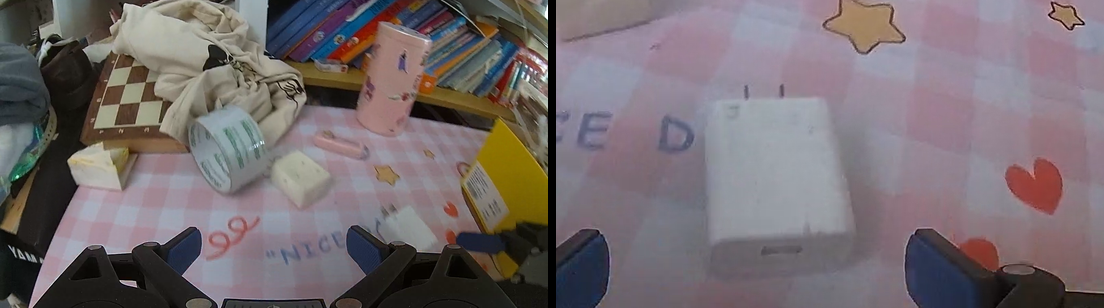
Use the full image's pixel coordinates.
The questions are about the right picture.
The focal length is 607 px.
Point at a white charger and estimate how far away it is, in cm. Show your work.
Location: (778, 184)
Edge pixels: (773, 97), (783, 273)
Apparent span = √((783 - 773)² + (273 - 97)²) = 176 px
Physical span ≈ 5.6 cm
Distance from the camera = focal length · physical span / apparent span = 607 · 5.6 / 176 = 19.3 cm
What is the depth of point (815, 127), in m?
0.191
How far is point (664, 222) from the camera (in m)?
0.197
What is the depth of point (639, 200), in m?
0.202
